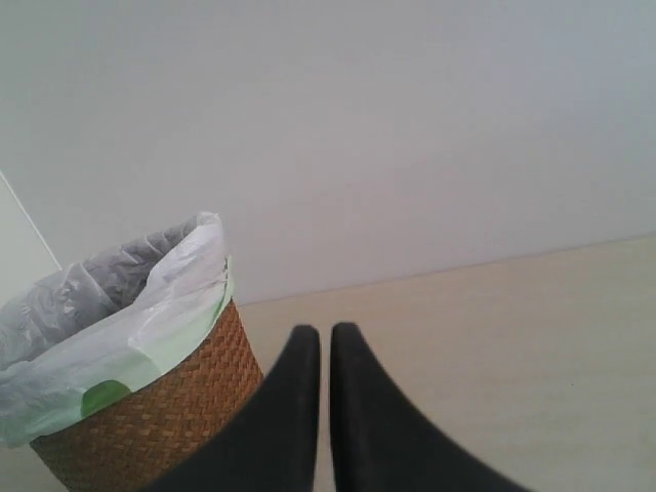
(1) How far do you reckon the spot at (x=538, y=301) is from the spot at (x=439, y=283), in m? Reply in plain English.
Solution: Looks like 0.157 m.
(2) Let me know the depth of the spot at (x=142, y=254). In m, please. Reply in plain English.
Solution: The depth is 0.590 m.
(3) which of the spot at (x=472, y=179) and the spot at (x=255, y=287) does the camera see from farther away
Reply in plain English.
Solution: Looks like the spot at (x=255, y=287).
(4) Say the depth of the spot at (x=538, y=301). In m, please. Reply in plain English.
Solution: 0.596 m.
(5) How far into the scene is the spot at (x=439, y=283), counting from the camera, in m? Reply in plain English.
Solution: Roughly 0.726 m.
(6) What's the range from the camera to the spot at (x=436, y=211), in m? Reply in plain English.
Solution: I'd say 0.711 m.
